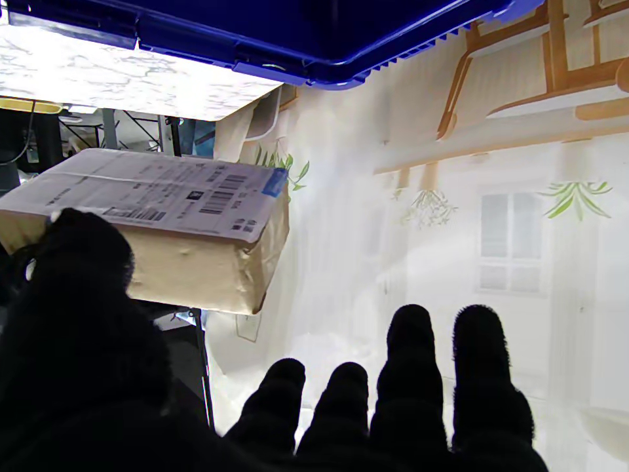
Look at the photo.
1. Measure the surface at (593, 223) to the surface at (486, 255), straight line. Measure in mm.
140 millimetres
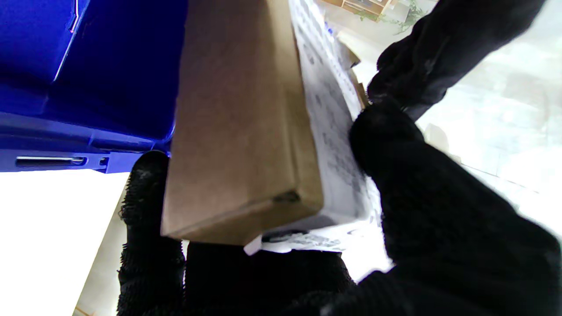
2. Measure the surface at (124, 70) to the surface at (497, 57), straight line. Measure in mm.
862 millimetres
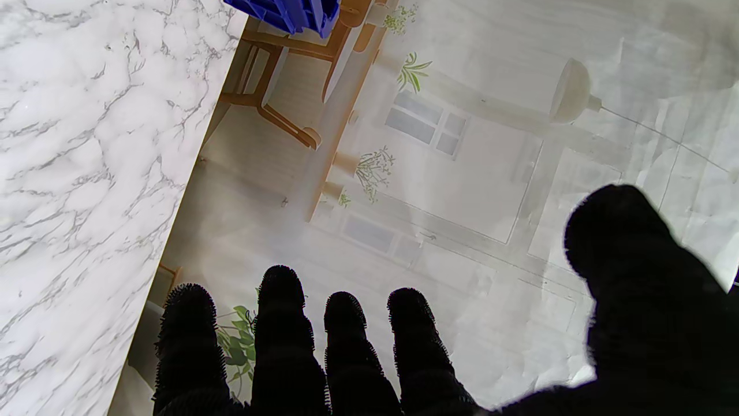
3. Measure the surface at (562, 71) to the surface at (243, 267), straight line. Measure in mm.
731 millimetres
